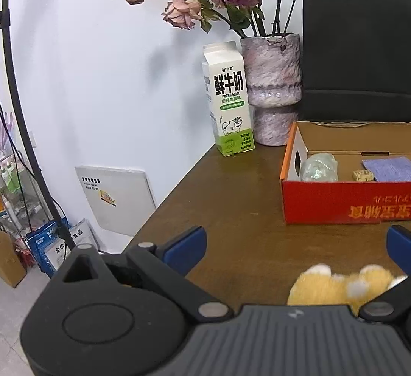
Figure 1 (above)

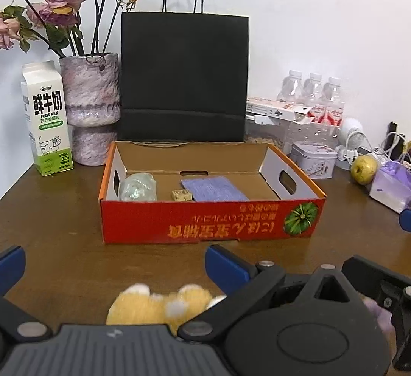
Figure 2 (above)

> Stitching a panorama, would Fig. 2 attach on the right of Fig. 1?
yes
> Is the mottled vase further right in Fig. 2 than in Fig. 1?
no
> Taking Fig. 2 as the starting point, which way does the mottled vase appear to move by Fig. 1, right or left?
right
